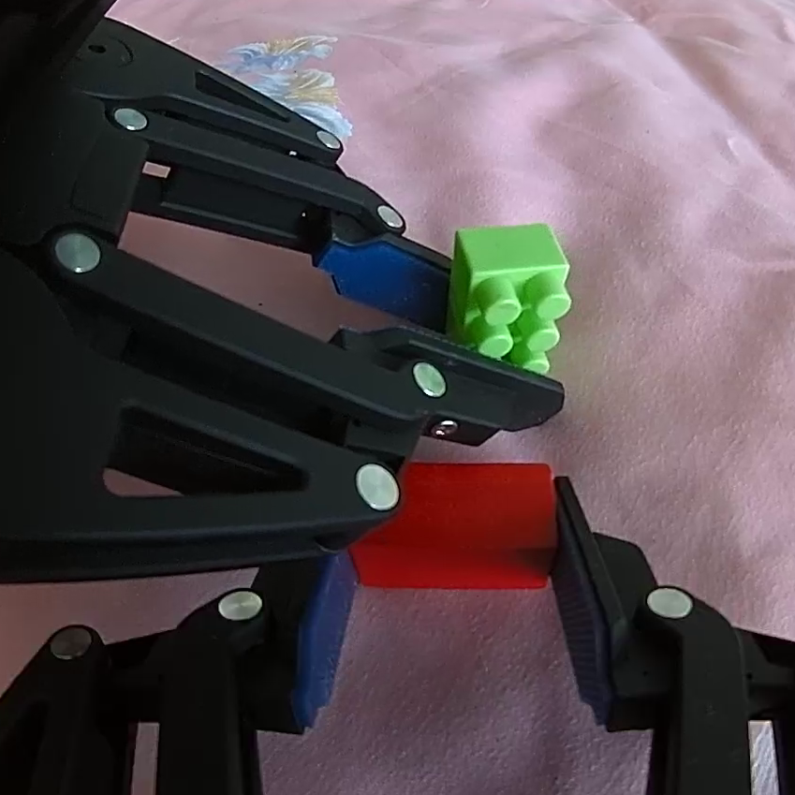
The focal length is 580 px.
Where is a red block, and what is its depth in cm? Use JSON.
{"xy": [470, 524], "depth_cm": 10.3}
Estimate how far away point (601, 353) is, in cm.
13.7
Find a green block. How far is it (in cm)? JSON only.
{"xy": [507, 297], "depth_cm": 11.2}
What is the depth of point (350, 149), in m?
0.185
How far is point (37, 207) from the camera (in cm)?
6.1
